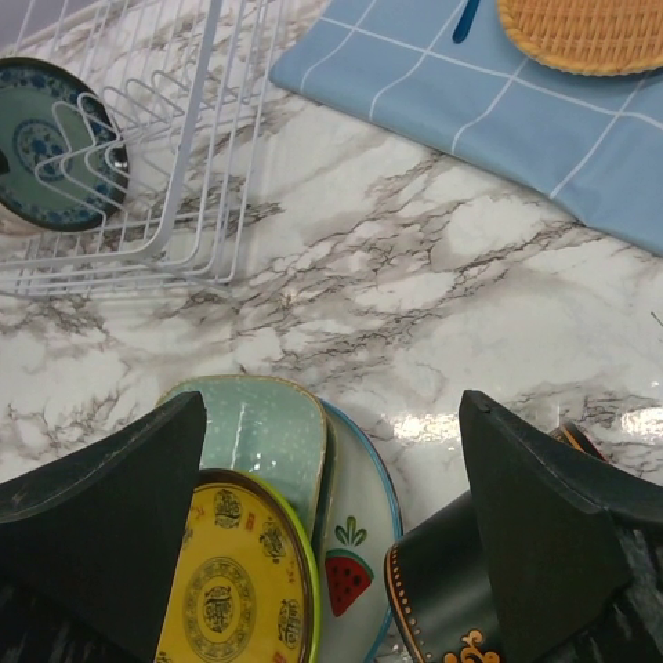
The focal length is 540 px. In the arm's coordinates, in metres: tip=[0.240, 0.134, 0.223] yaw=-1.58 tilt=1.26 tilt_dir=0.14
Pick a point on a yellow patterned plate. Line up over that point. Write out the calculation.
Yellow patterned plate: pixel (245, 593)
Spot straight below the gripper: (489, 473)
Gap right in the picture ≈ -0.125 m
Gap up in the picture ≈ -0.064 m
Picture right, in the arm's axes = (cos(yaw), sin(yaw)) = (cos(-1.58), sin(-1.58)) = (-0.009, -1.000)
Picture up, in the arm's axes = (-sin(yaw), cos(yaw)) = (1.000, -0.009)
Move = gap right × picture right + gap up × picture up = -0.125 × (-0.009, -1.000) + (-0.064) × (1.000, -0.009) = (-0.063, 0.126) m
Target = tip + move = (0.240, 0.134) + (-0.063, 0.126) = (0.177, 0.260) m
Distance to move = √((-0.063)² + 0.126²) = 0.141 m
Lined up to begin with (within 0.02 m)? 0.141 ≥ 0.02, so no
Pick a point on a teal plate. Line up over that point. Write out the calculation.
Teal plate: pixel (66, 194)
Spot straight below the gripper: (489, 473)
Gap right in the picture ≈ -0.341 m
Gap up in the picture ≈ 0.258 m
Picture right, in the arm's axes = (cos(yaw), sin(yaw)) = (cos(-1.58), sin(-1.58)) = (-0.009, -1.000)
Picture up, in the arm's axes = (-sin(yaw), cos(yaw)) = (1.000, -0.009)
Move = gap right × picture right + gap up × picture up = -0.341 × (-0.009, -1.000) + 0.258 × (1.000, -0.009) = (0.261, 0.339) m
Target = tip + move = (0.240, 0.134) + (0.261, 0.339) = (0.501, 0.473) m
Distance to move = √(0.261² + 0.339²) = 0.428 m
Lined up to begin with (within 0.02 m)? 0.428 ≥ 0.02, so no
